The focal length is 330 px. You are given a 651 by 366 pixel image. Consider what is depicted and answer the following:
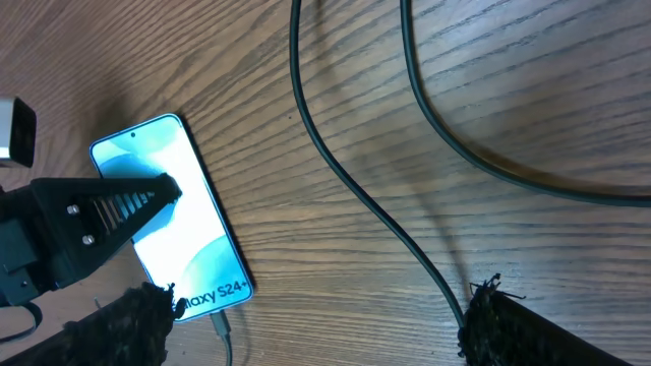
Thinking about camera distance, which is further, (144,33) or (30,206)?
(144,33)

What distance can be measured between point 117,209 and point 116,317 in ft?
0.62

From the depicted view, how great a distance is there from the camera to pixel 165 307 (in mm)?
91

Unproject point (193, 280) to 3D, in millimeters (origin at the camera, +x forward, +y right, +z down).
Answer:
(276, -108, 83)

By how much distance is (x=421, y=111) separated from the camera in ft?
0.55

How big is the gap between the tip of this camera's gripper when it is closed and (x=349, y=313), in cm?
15.5

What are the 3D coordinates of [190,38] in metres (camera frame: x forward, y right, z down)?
(0.224, -0.090, -0.098)

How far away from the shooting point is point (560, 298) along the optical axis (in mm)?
168

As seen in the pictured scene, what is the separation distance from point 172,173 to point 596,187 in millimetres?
264

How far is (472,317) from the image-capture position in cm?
9.4

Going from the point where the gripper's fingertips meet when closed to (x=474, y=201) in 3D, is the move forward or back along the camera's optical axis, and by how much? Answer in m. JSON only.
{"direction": "forward", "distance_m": 0.079}

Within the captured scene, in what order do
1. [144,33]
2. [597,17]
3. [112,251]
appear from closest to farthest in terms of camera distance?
[597,17] → [112,251] → [144,33]

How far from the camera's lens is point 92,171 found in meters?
0.33

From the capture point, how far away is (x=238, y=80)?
0.22m

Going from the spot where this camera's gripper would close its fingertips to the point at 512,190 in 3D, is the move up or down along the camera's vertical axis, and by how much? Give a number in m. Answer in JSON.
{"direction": "up", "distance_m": 0.030}

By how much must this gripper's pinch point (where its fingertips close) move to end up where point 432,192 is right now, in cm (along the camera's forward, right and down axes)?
(8.7, 6.1, -2.9)

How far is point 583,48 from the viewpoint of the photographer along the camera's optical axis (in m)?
0.14

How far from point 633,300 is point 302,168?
0.18m

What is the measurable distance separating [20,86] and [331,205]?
14.59 inches

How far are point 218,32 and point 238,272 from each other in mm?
178

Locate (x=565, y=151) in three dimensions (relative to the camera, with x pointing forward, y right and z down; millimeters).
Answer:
(148, 110, -13)

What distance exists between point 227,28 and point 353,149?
11.2cm

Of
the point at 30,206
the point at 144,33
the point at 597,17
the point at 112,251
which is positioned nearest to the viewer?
the point at 597,17

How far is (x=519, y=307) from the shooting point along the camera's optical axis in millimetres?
78

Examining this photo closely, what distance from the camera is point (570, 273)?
16.3 centimetres

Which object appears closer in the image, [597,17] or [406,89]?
[597,17]

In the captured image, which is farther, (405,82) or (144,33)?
(144,33)
